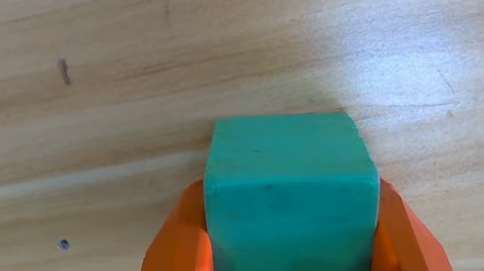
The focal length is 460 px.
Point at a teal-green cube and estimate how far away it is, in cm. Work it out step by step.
Location: (290, 179)
Opposite edges: (206, 215), (378, 208)
Size in the image = √((378 − 206)² + (215 − 208)²) = 172 px
Physical size ≈ 4.0 cm
Distance = focal length × physical size ÷ size in the image = 460 × 4.0 ÷ 172 = 10.7 cm
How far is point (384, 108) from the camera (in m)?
0.14
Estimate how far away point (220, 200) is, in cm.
10.4
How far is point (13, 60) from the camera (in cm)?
13.1
